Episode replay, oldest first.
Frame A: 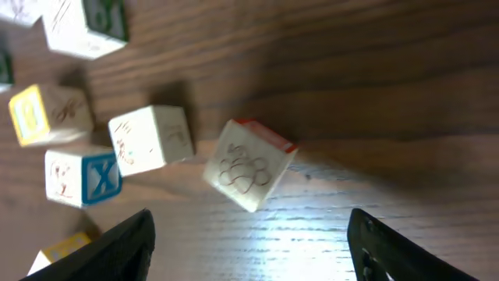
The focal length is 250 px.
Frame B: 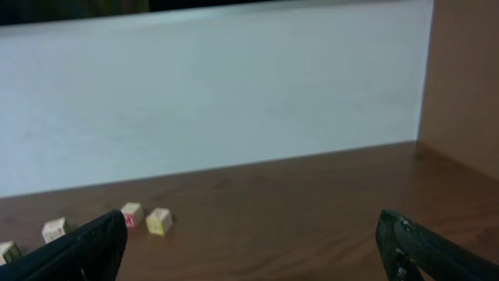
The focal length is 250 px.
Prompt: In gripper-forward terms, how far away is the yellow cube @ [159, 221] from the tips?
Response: About 0.257 meters

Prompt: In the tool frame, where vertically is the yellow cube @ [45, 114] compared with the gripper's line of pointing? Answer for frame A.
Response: 0.023 meters up

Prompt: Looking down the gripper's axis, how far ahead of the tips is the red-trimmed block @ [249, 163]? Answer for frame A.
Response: About 0.023 meters

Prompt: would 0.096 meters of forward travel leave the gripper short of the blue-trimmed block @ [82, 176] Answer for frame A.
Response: No

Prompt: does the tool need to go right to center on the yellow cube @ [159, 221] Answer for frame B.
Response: No

